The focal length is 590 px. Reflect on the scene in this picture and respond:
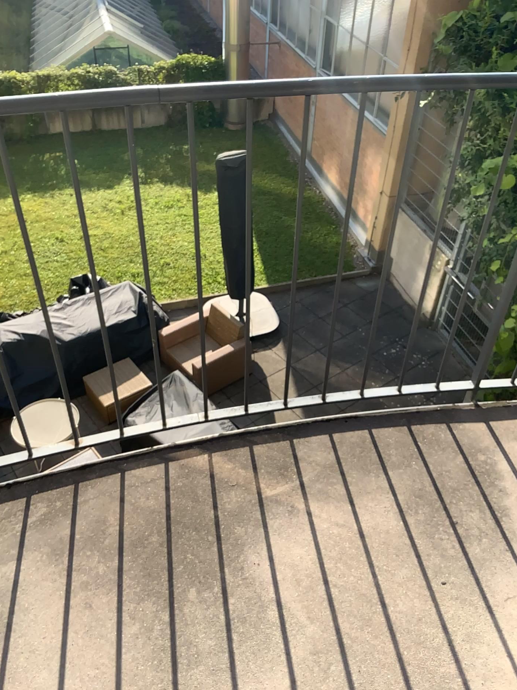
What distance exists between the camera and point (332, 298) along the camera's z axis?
169 centimetres

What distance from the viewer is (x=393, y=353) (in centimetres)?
174

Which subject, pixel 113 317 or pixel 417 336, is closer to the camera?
pixel 113 317

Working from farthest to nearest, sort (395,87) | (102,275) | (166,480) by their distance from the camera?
1. (166,480)
2. (102,275)
3. (395,87)

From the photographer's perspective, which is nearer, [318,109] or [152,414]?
[318,109]

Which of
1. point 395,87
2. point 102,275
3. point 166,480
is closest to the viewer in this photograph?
point 395,87

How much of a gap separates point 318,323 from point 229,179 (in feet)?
1.74

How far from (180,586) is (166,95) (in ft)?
3.68

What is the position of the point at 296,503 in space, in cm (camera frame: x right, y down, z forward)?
(11, 44, 165)

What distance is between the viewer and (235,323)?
1621mm

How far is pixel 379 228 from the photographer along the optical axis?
4.88ft

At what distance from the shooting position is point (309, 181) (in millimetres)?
1393

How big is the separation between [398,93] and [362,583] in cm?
116

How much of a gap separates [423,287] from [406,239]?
0.53 feet

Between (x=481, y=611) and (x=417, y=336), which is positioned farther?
(x=417, y=336)

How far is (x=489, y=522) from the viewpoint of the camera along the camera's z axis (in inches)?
63.8

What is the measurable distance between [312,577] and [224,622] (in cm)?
24

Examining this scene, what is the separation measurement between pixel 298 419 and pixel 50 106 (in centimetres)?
113

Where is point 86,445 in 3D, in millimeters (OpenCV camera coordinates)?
(-508, 294, 1745)

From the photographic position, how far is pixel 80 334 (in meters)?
1.51

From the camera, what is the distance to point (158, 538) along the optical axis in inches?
60.9

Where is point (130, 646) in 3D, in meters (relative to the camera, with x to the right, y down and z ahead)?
(-0.29, 0.69, 1.35)

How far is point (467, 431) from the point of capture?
1871 mm
